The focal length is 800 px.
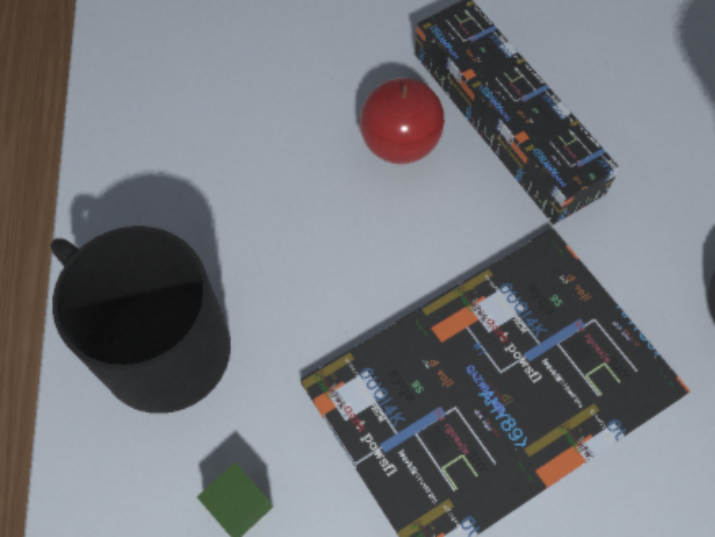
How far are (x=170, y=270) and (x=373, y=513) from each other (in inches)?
8.09

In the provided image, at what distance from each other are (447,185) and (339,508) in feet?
0.81

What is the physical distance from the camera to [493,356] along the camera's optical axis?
0.53 metres

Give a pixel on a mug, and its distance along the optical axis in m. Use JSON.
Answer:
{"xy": [141, 316], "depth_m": 0.550}

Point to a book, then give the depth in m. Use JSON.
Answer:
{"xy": [490, 395], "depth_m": 0.519}

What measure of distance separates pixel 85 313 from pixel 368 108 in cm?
24.0

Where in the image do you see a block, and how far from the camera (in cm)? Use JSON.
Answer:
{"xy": [234, 501], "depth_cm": 46.9}

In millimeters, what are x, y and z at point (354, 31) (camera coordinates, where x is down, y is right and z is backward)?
(-192, -3, -663)

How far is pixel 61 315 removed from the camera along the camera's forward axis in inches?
18.19

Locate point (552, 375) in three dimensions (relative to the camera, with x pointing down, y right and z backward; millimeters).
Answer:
(70, 127, -525)

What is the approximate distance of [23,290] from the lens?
51.71 inches

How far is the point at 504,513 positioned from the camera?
1.597ft

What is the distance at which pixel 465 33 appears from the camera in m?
0.61

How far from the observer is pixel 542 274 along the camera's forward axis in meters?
0.56

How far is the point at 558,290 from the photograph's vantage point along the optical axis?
0.55 m

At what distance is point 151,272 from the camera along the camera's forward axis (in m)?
0.53

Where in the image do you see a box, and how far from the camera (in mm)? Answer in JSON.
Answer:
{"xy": [514, 110], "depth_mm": 584}
